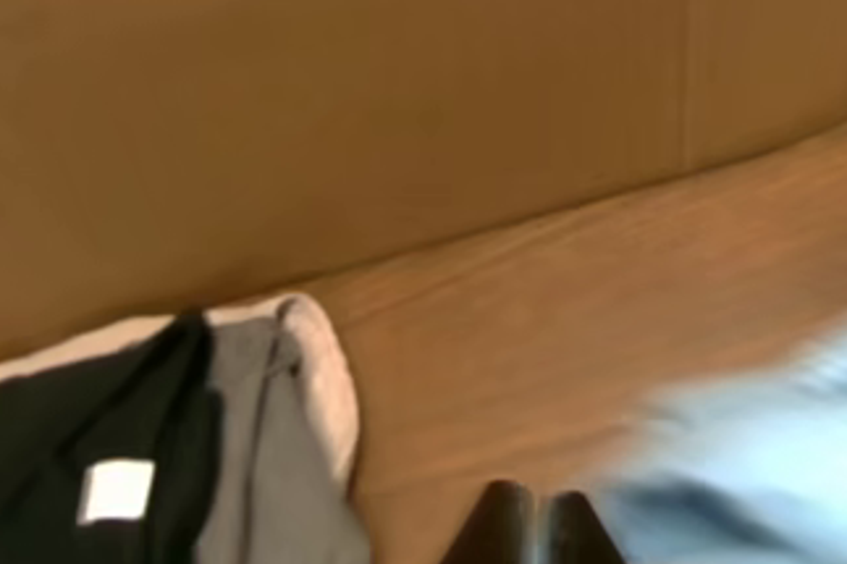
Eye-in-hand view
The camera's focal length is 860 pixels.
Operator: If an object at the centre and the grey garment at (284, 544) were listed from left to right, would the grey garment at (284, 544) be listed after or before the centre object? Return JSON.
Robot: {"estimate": "before"}
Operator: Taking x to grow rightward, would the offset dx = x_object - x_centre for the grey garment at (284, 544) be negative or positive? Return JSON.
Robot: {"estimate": "negative"}
